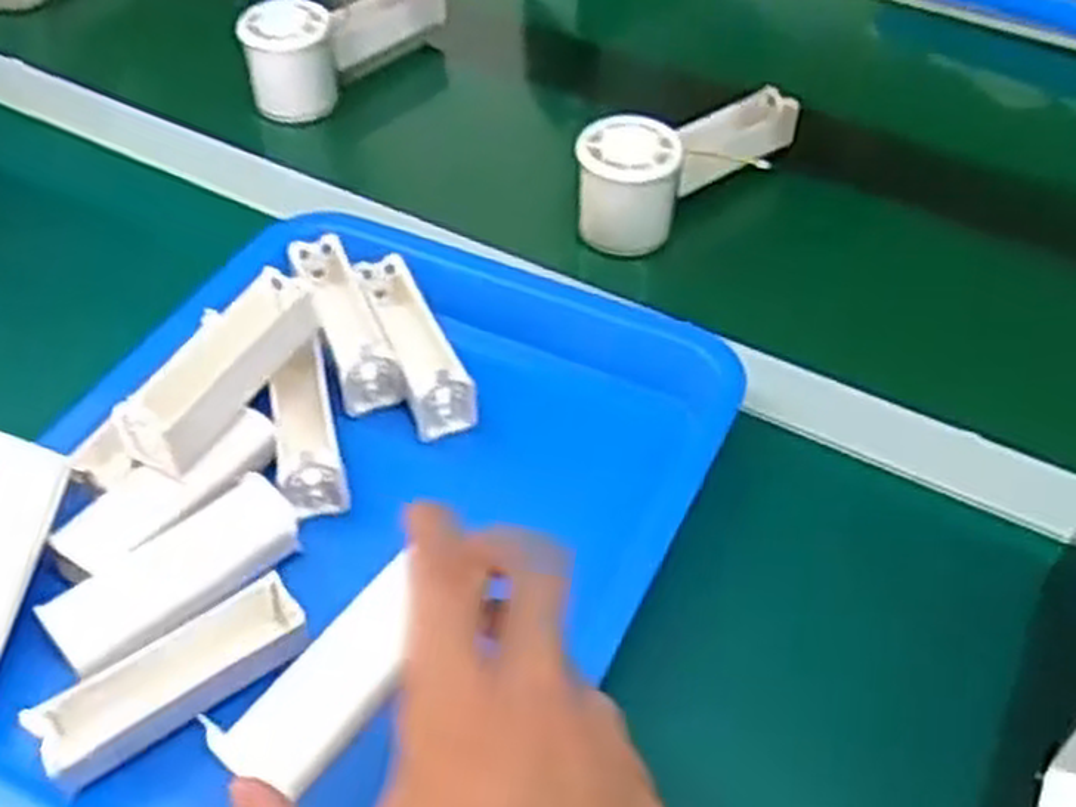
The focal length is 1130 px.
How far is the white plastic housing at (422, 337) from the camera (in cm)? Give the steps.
Edges: (386, 255), (455, 434)
Real size ≈ 9.3 cm
Apparent size = √((455 - 386)² + (434 - 255)²) = 192 px
Depth = focal length × real size / apparent size = 1130 × 9.3 / 192 = 54.7 cm
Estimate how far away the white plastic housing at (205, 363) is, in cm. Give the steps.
Edges: (132, 458), (309, 290)
Real size ≈ 10.6 cm
Apparent size = √((309 - 132)² + (458 - 290)²) = 244 px
Depth = focal length × real size / apparent size = 1130 × 10.6 / 244 = 49.1 cm
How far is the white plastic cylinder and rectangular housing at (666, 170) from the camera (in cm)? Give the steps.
Edges: (578, 181), (793, 140)
Real size ≈ 12.7 cm
Apparent size = √((793 - 578)² + (181 - 140)²) = 219 px
Depth = focal length × real size / apparent size = 1130 × 12.7 / 219 = 65.5 cm
